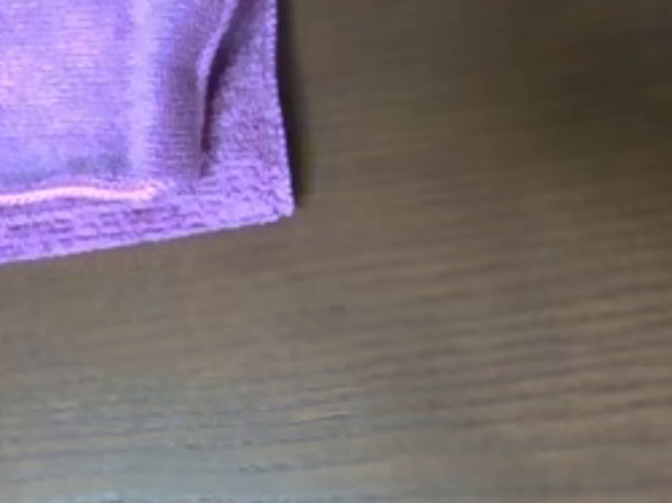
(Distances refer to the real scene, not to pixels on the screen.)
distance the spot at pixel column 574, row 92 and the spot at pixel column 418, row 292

72 millimetres

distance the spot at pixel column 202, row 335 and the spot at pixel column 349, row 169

64 millimetres

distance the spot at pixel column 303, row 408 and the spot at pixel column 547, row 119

107 millimetres

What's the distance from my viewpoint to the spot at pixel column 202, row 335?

252 millimetres

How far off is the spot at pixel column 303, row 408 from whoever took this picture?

246 millimetres

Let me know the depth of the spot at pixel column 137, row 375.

252 millimetres

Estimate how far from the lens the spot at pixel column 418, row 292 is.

247 millimetres

